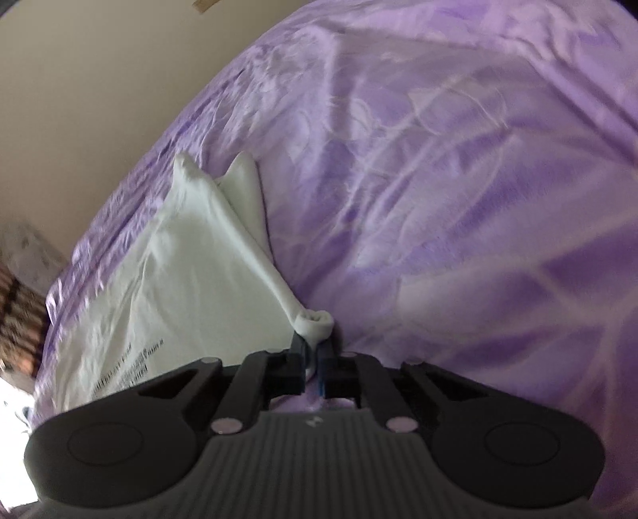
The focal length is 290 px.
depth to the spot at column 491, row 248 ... 9.9 cm
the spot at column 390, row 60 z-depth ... 21.6 cm
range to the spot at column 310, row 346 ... 12.4 cm
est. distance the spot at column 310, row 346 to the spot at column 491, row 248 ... 8.3 cm
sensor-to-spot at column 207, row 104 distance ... 68.1 cm
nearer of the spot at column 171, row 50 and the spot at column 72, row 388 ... the spot at column 72, row 388
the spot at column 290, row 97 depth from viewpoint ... 30.6 cm
